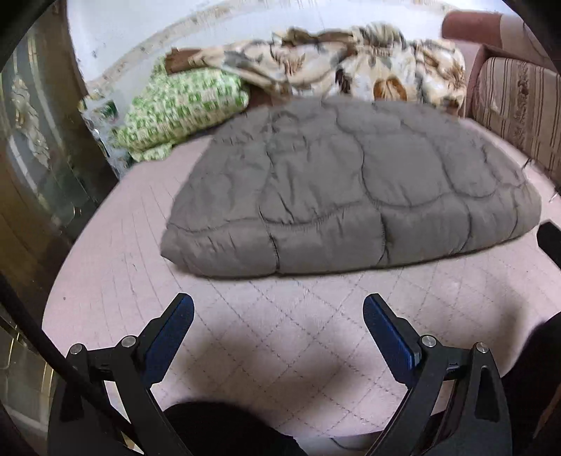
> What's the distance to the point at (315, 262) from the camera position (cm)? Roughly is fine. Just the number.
19
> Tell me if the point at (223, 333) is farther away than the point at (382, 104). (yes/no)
no
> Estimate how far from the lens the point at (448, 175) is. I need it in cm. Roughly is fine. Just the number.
17
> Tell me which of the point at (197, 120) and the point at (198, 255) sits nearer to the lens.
point at (198, 255)
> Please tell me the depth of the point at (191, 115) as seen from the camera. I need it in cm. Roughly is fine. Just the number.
56
